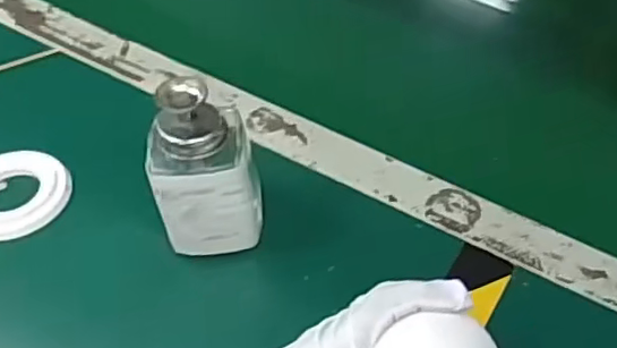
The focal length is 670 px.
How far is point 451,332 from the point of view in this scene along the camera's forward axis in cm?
34.1

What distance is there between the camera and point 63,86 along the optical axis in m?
0.727

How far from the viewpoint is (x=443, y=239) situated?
0.454 metres

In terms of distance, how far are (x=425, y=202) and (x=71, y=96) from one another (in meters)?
0.410

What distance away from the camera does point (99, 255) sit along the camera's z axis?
75.0cm

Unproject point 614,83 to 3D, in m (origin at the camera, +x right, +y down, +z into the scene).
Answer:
(0.664, -0.198, 1.363)

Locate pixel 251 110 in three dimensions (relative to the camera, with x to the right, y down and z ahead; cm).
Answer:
(-4.1, -5.1, 55.7)

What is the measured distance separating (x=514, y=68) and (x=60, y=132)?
113.2cm

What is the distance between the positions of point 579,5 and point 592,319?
1083 millimetres

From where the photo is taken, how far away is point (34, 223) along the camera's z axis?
49.7 cm

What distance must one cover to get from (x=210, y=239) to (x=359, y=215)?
11.1cm

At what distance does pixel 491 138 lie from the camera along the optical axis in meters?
1.636

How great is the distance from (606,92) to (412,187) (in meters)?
1.088

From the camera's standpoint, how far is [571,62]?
4.582ft

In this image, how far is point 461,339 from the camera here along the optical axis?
33.9 cm

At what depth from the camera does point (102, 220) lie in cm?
74.4

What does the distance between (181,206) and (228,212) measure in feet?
0.090

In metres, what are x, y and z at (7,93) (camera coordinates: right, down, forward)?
(-0.285, -0.078, 0.720)
